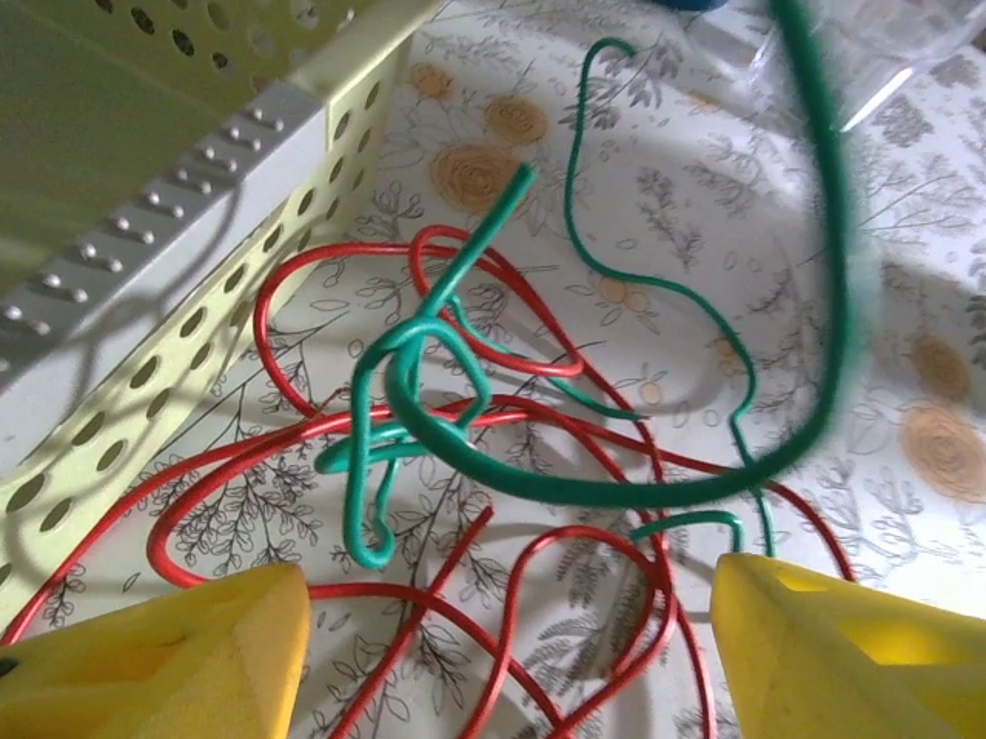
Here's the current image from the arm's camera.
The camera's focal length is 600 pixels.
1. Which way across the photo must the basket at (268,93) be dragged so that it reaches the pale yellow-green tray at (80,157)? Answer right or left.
left
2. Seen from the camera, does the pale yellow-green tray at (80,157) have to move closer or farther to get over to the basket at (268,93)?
closer
